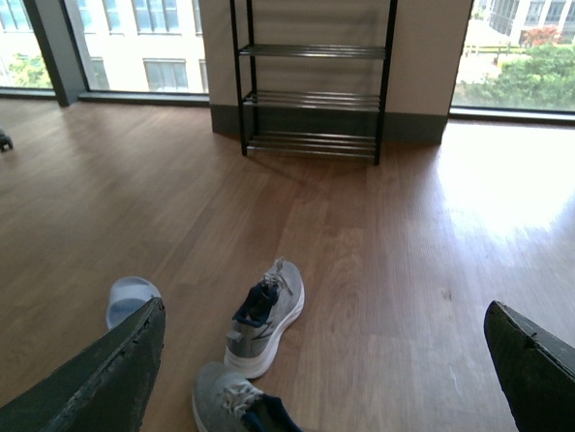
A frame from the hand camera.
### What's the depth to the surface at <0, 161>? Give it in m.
1.347

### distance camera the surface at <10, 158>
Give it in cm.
136.3

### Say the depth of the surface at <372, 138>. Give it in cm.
148.6

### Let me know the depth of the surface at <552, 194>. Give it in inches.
46.0

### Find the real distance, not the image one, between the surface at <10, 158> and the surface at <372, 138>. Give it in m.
1.311

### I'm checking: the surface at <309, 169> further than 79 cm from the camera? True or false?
True.

